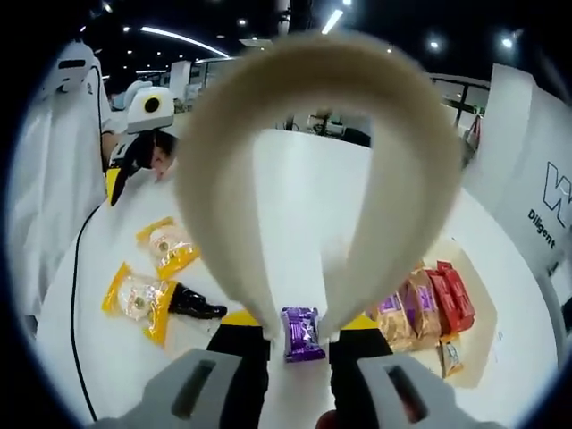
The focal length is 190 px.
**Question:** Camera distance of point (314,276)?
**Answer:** 166 millimeters

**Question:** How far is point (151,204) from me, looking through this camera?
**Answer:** 198 millimeters

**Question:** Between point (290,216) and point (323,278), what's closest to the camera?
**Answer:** Point (323,278)

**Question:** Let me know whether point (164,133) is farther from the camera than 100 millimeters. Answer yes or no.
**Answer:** Yes

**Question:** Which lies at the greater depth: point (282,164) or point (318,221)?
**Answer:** Point (282,164)

